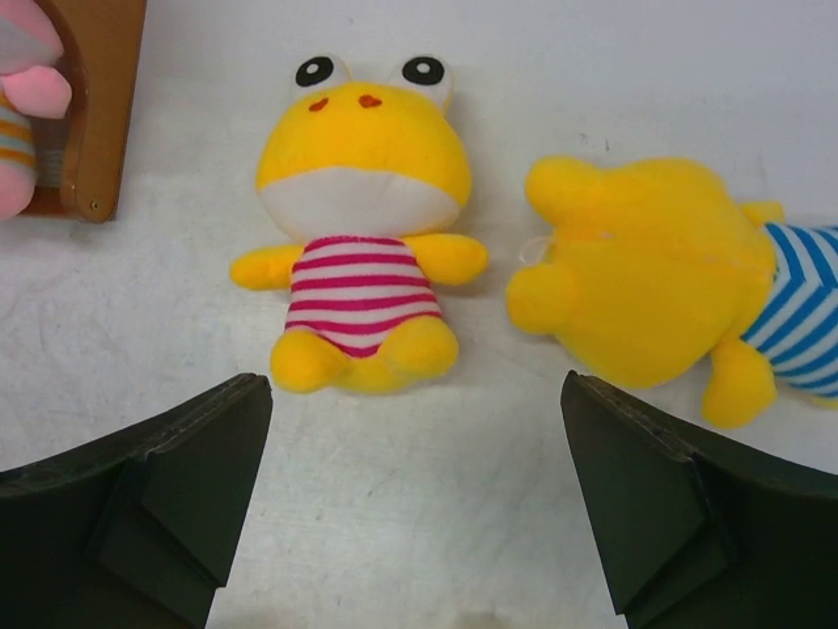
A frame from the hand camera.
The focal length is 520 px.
Along the approach vector, what's the offset from the TCP to the pink toy?
[A] 30.1 inches
[B] 8.4 inches
[C] 15.9 inches
[D] 4.4 inches
B
